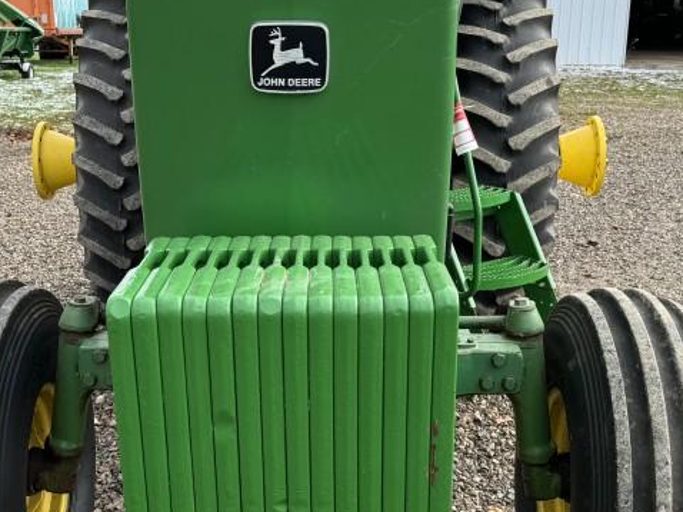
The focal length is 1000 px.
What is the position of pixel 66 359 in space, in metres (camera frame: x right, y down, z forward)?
(-0.60, 0.23, 2.16)

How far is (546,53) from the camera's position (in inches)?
137

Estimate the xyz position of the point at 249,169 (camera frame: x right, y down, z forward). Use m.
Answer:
(-0.20, -0.19, 2.14)

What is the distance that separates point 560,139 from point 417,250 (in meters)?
1.57

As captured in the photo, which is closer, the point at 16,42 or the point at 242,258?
the point at 242,258

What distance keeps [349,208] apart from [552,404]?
0.62 metres

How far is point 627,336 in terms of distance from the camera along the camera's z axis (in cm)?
199

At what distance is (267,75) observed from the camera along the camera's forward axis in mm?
2066

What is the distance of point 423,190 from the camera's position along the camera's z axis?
2185 millimetres

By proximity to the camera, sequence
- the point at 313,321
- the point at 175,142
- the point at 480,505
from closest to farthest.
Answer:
the point at 313,321 → the point at 175,142 → the point at 480,505

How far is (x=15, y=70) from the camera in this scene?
55.7ft

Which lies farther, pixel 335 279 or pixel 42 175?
pixel 42 175

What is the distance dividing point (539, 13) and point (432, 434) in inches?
81.4

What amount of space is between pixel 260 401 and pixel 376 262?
40 cm

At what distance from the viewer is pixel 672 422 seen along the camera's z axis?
192 centimetres

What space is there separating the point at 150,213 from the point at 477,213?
863 mm

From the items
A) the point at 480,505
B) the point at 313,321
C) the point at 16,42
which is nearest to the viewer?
the point at 313,321

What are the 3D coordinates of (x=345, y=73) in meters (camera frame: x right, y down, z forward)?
(0.01, -0.38, 2.07)

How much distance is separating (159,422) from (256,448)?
7.4 inches

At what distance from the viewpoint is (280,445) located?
6.14 ft

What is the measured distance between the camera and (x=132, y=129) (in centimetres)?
316

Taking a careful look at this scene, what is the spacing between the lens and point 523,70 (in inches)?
131

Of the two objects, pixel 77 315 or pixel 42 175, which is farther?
pixel 42 175
